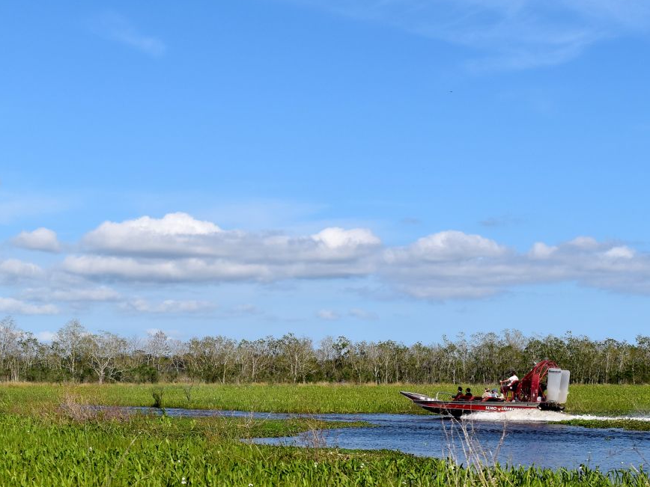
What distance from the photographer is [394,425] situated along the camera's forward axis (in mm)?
38234

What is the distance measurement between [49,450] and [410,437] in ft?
49.0

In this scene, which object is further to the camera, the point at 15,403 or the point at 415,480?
the point at 15,403

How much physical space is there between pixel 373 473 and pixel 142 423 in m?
17.8

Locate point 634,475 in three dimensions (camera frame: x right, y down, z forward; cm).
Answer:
(549, 413, 1536)

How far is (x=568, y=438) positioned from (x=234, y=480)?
1987 centimetres

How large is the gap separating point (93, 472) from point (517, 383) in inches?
1239

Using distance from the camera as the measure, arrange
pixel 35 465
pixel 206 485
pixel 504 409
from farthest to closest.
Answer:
pixel 504 409 > pixel 35 465 > pixel 206 485

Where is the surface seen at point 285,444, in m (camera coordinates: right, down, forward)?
(-1.09, 5.70, 25.31)

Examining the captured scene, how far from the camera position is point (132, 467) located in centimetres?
1631

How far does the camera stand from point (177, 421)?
109 feet

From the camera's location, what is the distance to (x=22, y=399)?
159 feet

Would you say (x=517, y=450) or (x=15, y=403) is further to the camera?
(x=15, y=403)

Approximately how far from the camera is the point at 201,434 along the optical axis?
2687cm

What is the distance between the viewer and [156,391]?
57577 mm

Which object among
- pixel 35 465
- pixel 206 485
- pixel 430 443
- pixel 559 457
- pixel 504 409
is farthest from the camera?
pixel 504 409

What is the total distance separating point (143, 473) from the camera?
600 inches

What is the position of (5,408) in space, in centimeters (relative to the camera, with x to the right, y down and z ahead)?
(-1391, 725, 4036)

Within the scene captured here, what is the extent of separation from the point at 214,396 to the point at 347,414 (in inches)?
528

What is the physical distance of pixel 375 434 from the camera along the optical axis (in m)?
33.5

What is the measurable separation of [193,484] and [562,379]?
107 ft

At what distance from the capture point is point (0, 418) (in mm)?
32314

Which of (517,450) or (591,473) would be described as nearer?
(591,473)
